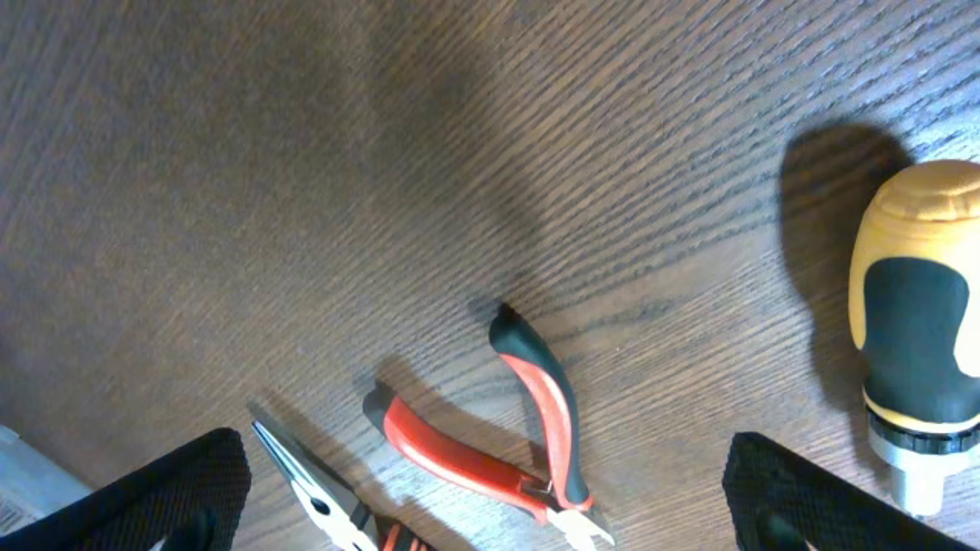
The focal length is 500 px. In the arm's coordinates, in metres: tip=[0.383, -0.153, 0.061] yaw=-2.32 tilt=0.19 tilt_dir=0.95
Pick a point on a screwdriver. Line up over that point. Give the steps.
Screwdriver: pixel (913, 311)
Going straight down, the gripper lands at: (528, 289)
Offset right in the image ≈ 0.089 m
Offset up in the image ≈ 0.017 m, ignoring height (the point only appears below the landing spot because of the viewpoint)
Image right, in the arm's axes = (cos(yaw), sin(yaw)) = (cos(-2.32), sin(-2.32)) = (-0.681, -0.732)
Image up, in the arm's axes = (-sin(yaw), cos(yaw)) = (0.732, -0.681)
Move = offset right × image right + offset up × image up = 0.089 × (-0.681, -0.732) + 0.017 × (0.732, -0.681) = (-0.048, -0.077) m
Goal = tip + move = (0.383, -0.153) + (-0.048, -0.077) = (0.335, -0.230) m
Length of the move = √((-0.048)² + (-0.077)²) = 0.091 m
Lined up to begin with (within 0.02 m)? 0.091 ≥ 0.02, so no
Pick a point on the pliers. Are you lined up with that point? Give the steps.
Pliers: pixel (339, 511)
Going straight down, the gripper lands at: (528, 289)
Offset right in the image ≈ -0.074 m
Offset up in the image ≈ -0.107 m
Image right, in the arm's axes = (cos(yaw), sin(yaw)) = (cos(-2.32), sin(-2.32)) = (-0.681, -0.732)
Image up, in the arm's axes = (-sin(yaw), cos(yaw)) = (0.732, -0.681)
Move = offset right × image right + offset up × image up = -0.074 × (-0.681, -0.732) + (-0.107) × (0.732, -0.681) = (-0.028, 0.127) m
Goal = tip + move = (0.383, -0.153) + (-0.028, 0.127) = (0.355, -0.026) m
Length of the move = √((-0.028)² + 0.127²) = 0.130 m
Lined up (within 0.02 m)? 0.130 ≥ 0.02, so no
